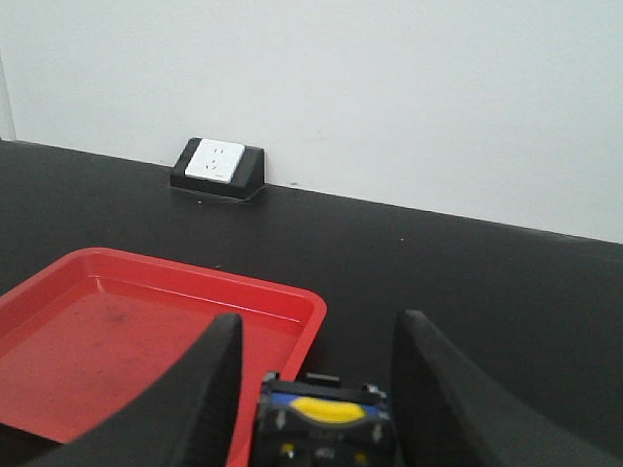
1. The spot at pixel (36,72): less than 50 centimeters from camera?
no
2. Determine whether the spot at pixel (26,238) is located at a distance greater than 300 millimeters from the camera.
yes
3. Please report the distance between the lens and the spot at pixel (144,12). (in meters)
Close to 0.898 meters.
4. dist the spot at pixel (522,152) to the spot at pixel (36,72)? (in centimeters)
Somewhere around 91.9 centimeters.
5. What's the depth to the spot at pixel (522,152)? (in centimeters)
81.2 centimeters, roughly.
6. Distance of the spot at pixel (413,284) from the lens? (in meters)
Somewhere near 0.682 meters.
